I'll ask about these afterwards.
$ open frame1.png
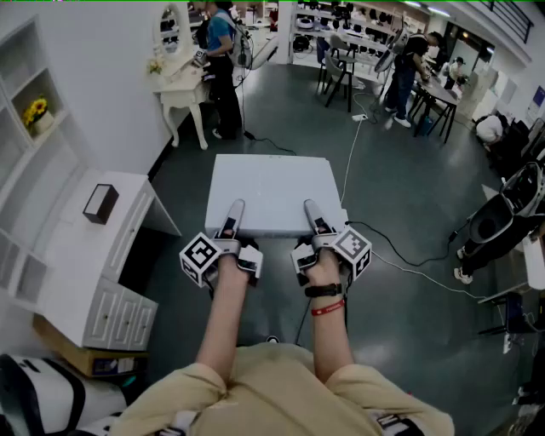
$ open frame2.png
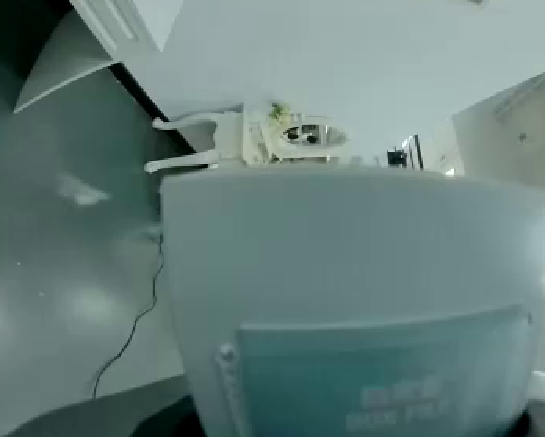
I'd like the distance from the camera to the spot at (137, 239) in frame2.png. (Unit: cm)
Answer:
155.8 centimetres.
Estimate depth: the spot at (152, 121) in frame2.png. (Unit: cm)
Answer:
181.3 centimetres.
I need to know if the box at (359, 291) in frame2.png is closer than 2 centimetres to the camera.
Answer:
No.
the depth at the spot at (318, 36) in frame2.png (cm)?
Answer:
112.5 centimetres.
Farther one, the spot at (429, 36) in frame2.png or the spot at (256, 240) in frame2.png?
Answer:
The spot at (429, 36) in frame2.png.
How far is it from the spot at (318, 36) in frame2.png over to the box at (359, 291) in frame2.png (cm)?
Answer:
148.0 centimetres.
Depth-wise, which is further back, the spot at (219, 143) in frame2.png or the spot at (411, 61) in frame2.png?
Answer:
The spot at (219, 143) in frame2.png.
